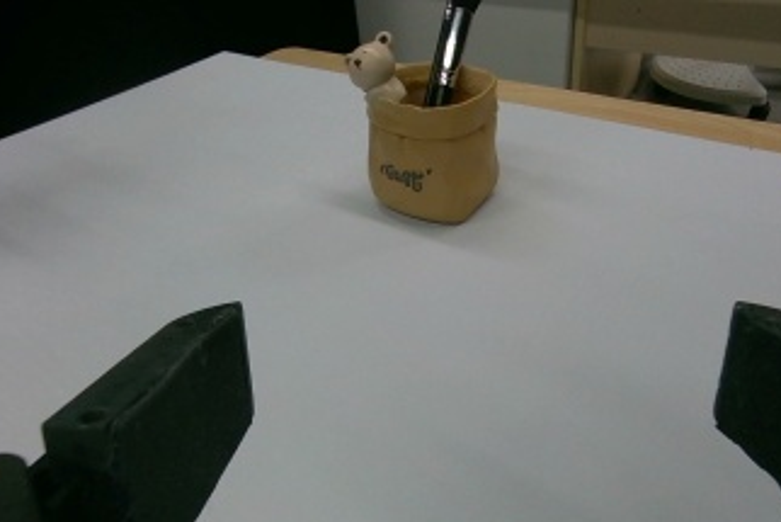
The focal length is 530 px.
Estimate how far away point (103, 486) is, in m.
0.060
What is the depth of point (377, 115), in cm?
30.4
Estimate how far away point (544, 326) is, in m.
0.261
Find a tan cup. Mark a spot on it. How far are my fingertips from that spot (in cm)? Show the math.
Where the fingertips would meet: pixel (476, 331), depth ≈ 11.2 cm
Tan cup: pixel (435, 168), depth ≈ 30.5 cm
Forward = object depth − fingertip depth = 30.5 − 11.2 = 19.3 cm
Right of the fingertips ≈ -0.8 cm
Down from the fingertips ≈ -8.0 cm
Distance = √(forward² + right² + down²) = √(19.3² + (-0.8)² + (-8.0)²) = 20.9 cm
